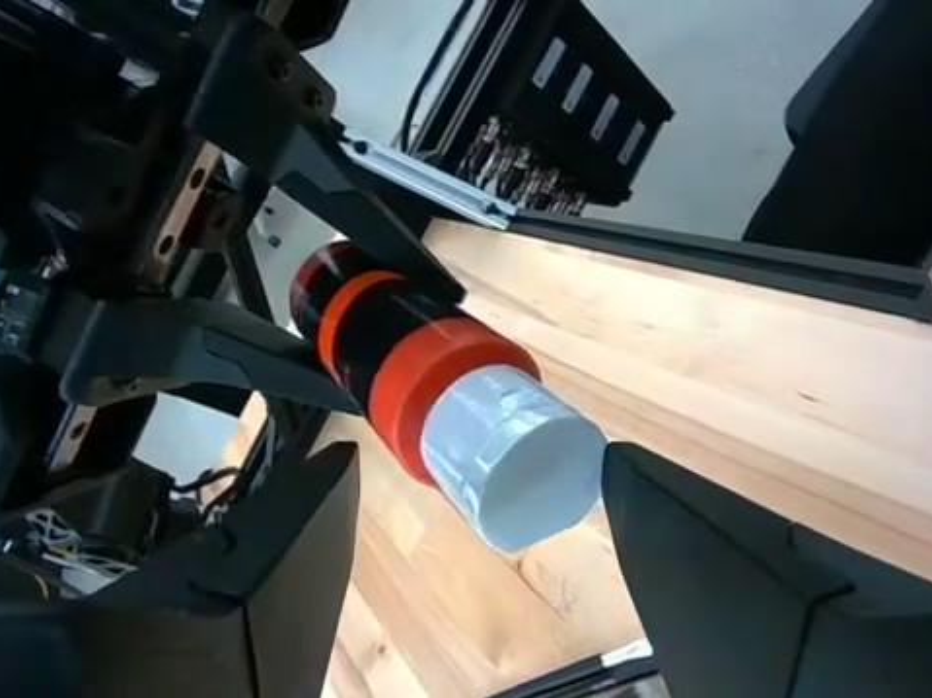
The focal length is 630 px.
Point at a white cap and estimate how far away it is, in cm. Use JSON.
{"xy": [512, 448], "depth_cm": 9.3}
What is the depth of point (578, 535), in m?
0.320
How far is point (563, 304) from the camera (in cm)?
39.4
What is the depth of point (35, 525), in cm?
47.9
